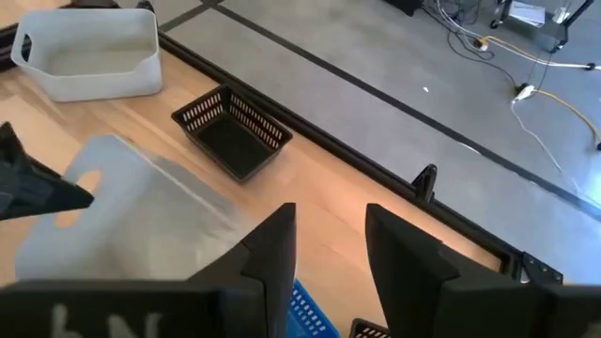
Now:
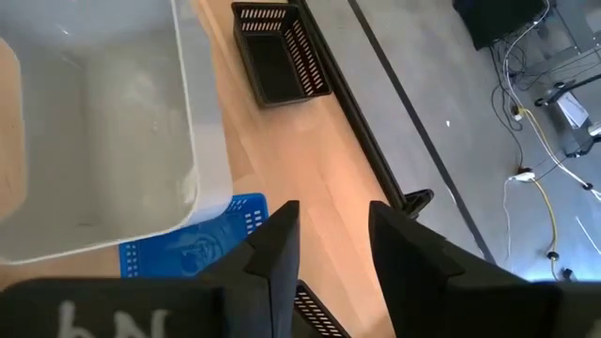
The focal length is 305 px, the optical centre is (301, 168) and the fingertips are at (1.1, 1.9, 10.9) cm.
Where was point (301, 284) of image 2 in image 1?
[362, 321]
